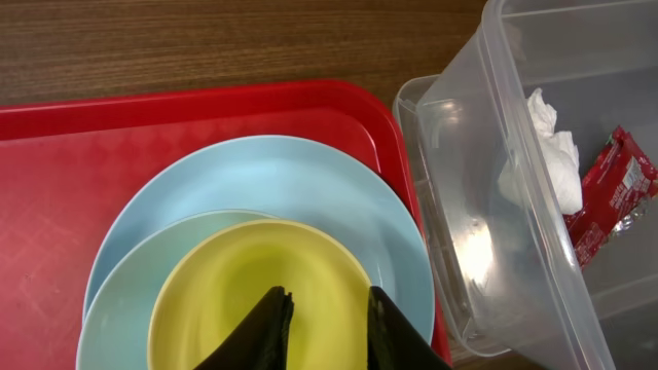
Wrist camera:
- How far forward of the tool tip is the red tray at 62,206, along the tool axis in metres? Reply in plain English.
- 0.091 metres from the fingertips.
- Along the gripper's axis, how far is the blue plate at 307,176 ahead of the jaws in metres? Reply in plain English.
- Something like 0.118 metres.
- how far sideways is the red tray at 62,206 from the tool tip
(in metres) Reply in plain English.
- Close to 0.150 metres left.
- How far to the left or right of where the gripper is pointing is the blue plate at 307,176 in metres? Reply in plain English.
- Should be 0.013 metres left.
